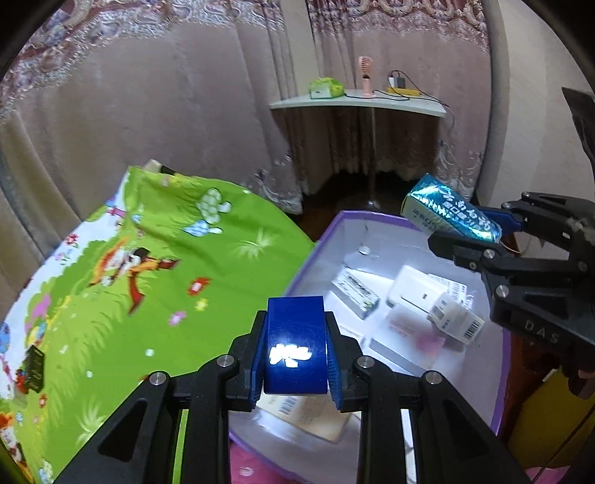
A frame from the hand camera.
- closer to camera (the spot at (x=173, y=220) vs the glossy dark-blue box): The glossy dark-blue box.
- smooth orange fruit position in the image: Not found.
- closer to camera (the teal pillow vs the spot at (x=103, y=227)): Teal pillow not found.
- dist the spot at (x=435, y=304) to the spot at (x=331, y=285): 6.4 inches.
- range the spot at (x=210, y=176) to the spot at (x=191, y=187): 17.1 inches.
